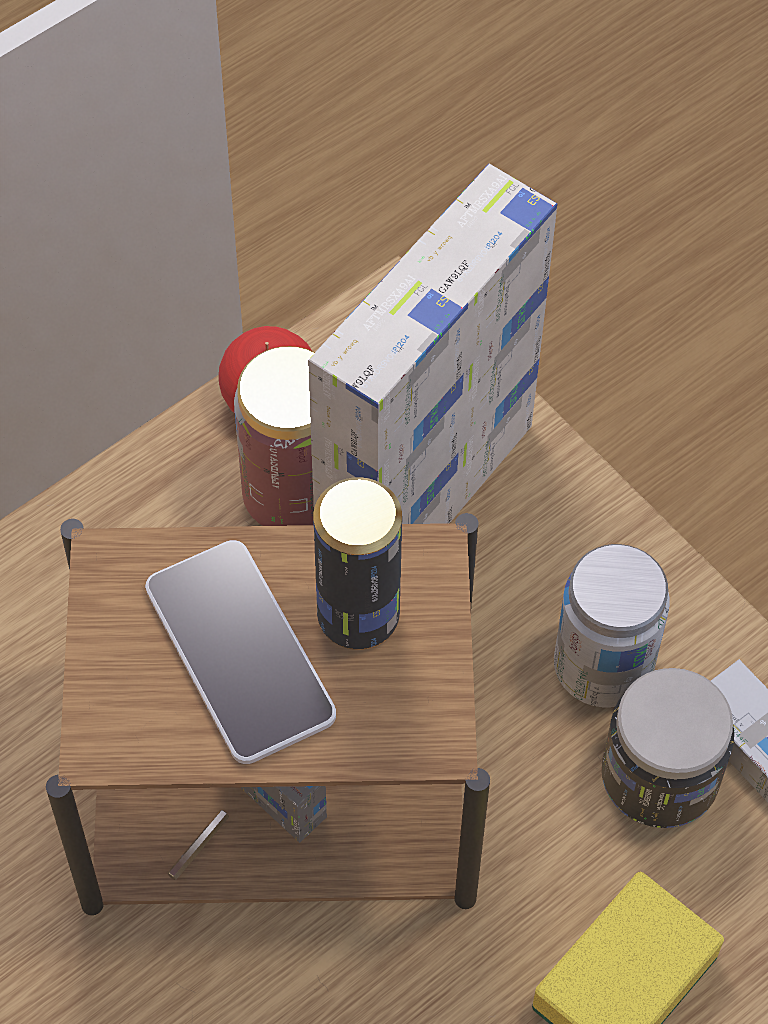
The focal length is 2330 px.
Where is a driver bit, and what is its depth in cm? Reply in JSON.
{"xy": [198, 845], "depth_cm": 163.3}
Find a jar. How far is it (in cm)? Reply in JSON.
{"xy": [610, 623], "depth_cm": 159.7}
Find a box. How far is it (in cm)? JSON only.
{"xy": [440, 356], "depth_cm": 154.6}
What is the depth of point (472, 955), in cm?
160.9
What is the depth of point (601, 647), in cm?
161.7
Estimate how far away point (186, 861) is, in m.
1.627
